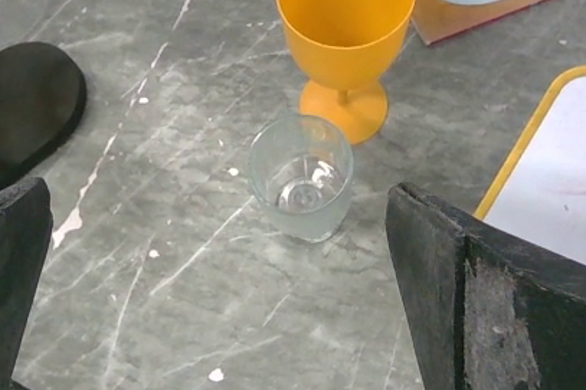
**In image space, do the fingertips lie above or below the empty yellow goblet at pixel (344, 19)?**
below

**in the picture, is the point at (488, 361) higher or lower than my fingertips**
lower

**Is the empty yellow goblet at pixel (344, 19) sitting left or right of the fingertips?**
right

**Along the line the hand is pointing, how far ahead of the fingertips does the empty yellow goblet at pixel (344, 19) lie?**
23.2 cm

